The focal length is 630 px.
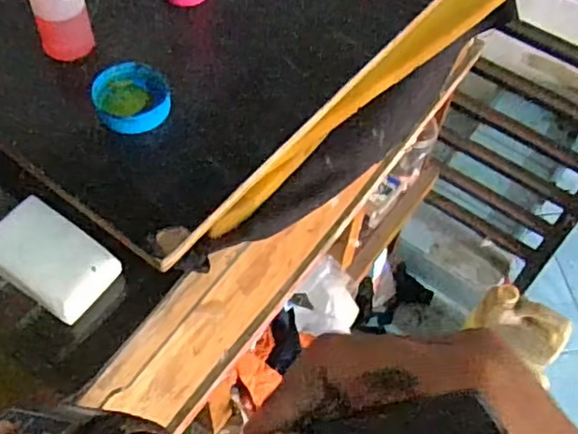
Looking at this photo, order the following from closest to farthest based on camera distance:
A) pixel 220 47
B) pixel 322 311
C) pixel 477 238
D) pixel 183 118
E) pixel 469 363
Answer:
pixel 469 363 < pixel 183 118 < pixel 220 47 < pixel 322 311 < pixel 477 238

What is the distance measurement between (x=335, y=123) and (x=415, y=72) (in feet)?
0.38

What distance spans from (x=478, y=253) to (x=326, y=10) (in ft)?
3.31

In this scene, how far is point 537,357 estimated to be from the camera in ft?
4.04

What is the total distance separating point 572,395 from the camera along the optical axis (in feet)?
4.69

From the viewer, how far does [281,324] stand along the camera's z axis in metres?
0.98

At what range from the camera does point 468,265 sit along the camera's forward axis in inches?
59.70

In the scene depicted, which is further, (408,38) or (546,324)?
(546,324)

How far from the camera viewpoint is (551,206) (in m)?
1.34

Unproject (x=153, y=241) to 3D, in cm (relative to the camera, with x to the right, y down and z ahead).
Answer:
(-9.7, 1.8, 45.1)

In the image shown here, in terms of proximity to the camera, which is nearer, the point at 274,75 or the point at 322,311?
the point at 274,75

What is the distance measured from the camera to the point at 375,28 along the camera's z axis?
622 millimetres

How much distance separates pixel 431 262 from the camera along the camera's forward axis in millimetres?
1559

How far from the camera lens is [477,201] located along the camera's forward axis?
1.47 m

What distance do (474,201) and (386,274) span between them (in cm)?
27.1

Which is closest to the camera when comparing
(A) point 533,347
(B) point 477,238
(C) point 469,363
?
(C) point 469,363

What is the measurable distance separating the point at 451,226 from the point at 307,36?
3.320 ft

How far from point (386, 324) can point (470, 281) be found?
229 millimetres

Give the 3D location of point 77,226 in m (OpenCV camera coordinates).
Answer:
(-0.162, 0.007, 0.480)

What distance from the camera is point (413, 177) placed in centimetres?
123.5

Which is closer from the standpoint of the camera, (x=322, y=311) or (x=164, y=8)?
(x=164, y=8)

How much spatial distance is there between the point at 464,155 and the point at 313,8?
90.8 centimetres

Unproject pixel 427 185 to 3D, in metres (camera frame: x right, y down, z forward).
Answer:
(0.296, -0.067, 1.337)
